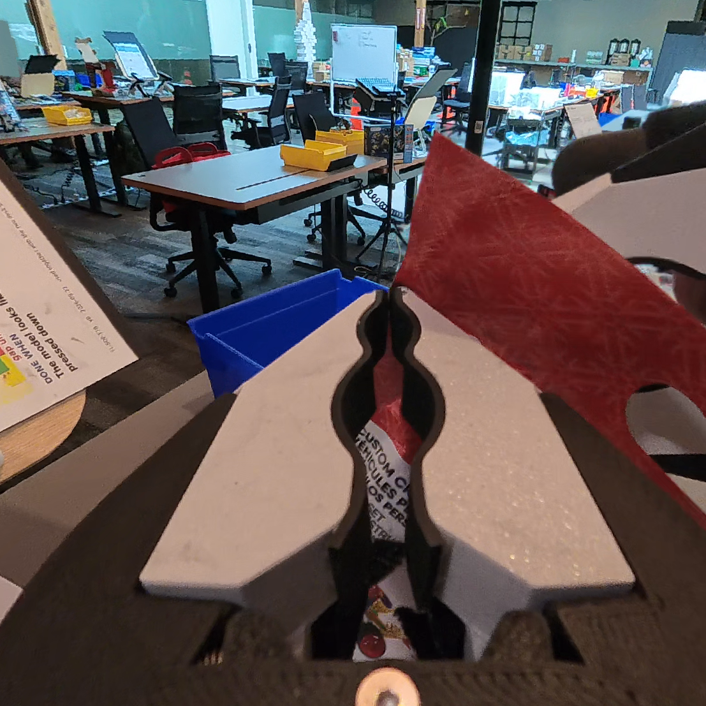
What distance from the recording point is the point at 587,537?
67 millimetres

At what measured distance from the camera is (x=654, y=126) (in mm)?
141

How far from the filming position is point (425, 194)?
121 millimetres

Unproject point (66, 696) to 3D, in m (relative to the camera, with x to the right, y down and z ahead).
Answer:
(-0.029, 0.036, 0.056)

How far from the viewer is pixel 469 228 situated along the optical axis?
0.117 metres

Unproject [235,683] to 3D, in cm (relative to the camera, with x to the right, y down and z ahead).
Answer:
(-1.1, 3.3, 5.2)

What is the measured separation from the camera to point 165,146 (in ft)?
9.864

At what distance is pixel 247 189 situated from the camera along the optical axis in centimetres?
235.3

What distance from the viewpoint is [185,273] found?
3.121 meters

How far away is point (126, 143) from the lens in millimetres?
4188

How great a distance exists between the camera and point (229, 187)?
7.700 feet

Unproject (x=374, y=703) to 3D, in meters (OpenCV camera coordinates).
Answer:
(0.003, 0.035, 0.051)
